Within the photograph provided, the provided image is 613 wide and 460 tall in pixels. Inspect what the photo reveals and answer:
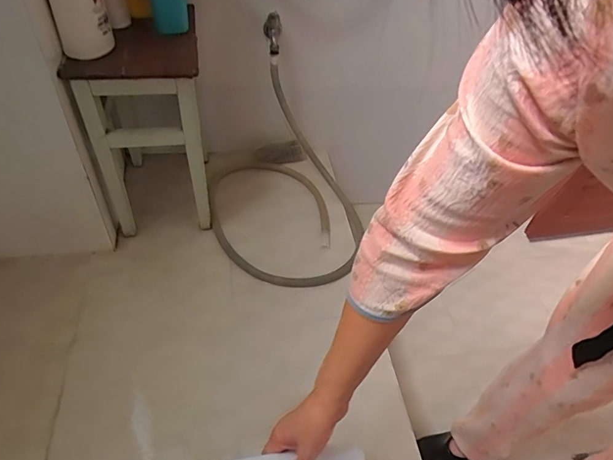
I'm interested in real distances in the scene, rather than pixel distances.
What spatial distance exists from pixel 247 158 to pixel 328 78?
31.6 cm

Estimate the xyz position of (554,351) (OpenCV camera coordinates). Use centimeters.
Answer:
(33.7, 16.6, 57.9)

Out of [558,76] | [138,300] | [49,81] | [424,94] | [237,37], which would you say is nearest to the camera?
[558,76]

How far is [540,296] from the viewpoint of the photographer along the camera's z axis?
1153mm

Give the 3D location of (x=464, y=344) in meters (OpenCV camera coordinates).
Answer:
(0.412, 0.299, 1.111)

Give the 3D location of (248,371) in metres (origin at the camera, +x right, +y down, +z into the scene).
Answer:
(-0.109, 0.268, 0.801)

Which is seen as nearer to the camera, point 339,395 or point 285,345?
point 339,395

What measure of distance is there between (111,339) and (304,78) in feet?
2.59

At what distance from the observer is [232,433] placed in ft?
2.37

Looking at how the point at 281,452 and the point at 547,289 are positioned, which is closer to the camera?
the point at 281,452

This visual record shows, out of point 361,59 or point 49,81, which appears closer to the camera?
point 49,81

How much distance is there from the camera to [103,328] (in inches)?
31.99

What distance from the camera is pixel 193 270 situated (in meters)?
0.95

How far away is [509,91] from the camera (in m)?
0.26

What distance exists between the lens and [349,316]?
1.532 feet

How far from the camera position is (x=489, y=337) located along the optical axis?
1.12m

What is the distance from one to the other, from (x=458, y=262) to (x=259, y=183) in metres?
0.84

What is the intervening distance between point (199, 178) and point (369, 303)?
0.63 metres

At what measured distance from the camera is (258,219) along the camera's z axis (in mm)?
1064

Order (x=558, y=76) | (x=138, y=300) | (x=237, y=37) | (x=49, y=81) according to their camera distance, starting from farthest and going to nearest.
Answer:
(x=237, y=37)
(x=138, y=300)
(x=49, y=81)
(x=558, y=76)

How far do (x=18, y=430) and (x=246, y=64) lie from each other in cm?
108.9

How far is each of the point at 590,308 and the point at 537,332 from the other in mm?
666

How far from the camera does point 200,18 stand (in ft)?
3.37
